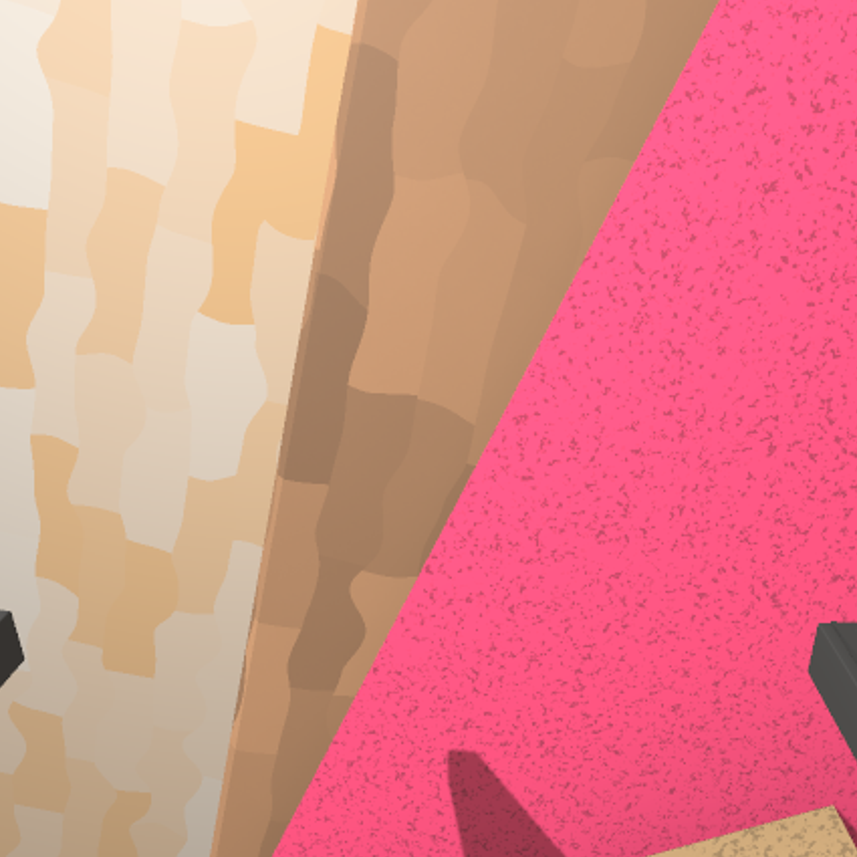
- In which direction and by how much should the end effector translate sideways to align with the spot at pixel [732, 626] (mm)?
- 64 mm right.
- How far away from the fingertips is the spot at pixel [454, 430] (mm)?
- 67 mm.
- Along the approach axis only, how far from the fingertips to the spot at pixel [732, 626] (mm)?
- 65 mm.
